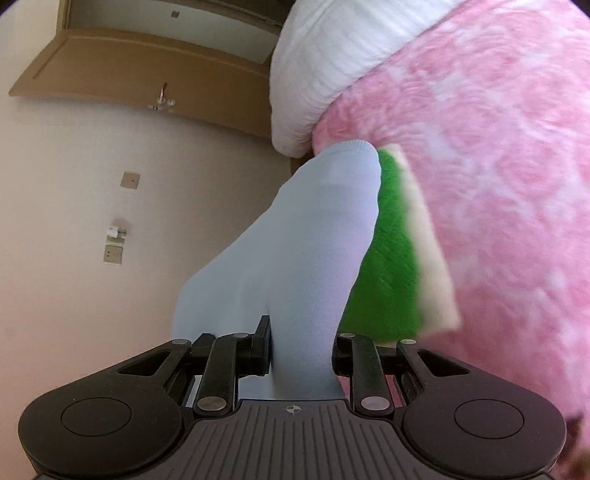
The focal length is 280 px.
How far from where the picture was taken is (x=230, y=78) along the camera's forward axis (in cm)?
177.4

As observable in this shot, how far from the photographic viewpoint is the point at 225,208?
1507 mm

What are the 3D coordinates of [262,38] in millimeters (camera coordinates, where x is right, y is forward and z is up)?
(-362, 2573, 2301)

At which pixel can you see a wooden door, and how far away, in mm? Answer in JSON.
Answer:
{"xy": [145, 73], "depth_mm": 1298}

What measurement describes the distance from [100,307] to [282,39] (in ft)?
4.02

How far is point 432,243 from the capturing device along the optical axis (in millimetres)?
356

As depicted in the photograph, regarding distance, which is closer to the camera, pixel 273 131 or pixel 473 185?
pixel 473 185

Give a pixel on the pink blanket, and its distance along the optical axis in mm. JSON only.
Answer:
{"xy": [499, 166], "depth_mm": 297}

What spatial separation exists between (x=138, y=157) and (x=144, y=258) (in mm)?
560

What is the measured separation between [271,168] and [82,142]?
1.19 meters

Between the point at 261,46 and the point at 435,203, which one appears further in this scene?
the point at 261,46

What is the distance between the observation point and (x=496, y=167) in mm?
300

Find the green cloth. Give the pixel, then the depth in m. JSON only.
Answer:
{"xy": [387, 259], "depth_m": 0.340}

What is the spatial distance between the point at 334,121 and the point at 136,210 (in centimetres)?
104.9

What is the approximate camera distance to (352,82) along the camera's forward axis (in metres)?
0.57

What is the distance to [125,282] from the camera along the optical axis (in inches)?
42.16

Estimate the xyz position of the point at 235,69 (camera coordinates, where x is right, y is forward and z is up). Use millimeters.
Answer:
(-456, 1833, 1323)

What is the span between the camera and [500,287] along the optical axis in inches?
10.83

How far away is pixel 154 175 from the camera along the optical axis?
1.32 meters

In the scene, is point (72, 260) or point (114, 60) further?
point (114, 60)
